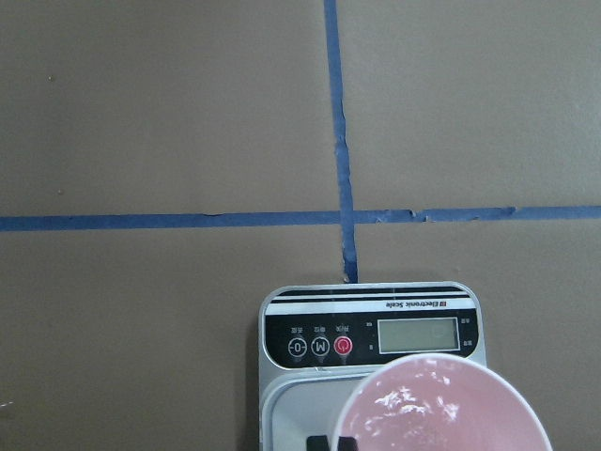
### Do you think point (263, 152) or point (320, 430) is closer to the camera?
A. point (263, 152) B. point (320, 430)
B. point (320, 430)

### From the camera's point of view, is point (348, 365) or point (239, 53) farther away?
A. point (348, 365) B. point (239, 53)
B. point (239, 53)

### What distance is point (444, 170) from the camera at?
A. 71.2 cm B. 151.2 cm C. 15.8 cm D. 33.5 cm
D. 33.5 cm

